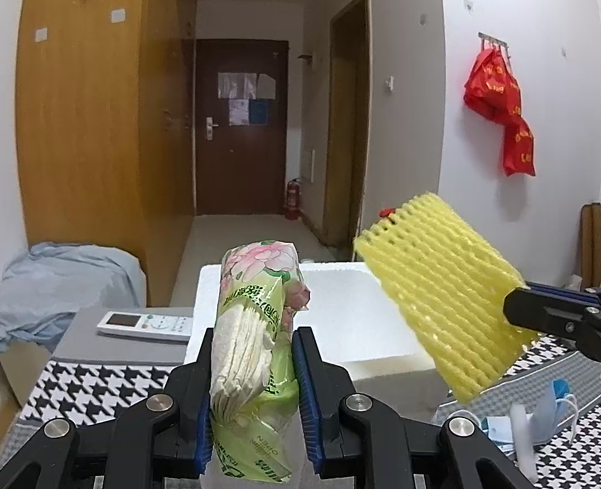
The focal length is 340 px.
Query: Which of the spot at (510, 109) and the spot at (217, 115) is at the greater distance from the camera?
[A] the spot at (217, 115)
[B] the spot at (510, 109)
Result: A
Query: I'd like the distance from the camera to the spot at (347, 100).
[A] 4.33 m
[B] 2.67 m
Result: B
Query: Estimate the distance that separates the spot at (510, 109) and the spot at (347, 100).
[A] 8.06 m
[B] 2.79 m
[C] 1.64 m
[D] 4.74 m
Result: C
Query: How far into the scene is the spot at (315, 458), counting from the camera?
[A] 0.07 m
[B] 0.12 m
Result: A
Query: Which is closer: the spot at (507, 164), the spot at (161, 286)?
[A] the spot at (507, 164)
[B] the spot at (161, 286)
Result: A
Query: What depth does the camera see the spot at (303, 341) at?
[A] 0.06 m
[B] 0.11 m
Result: B
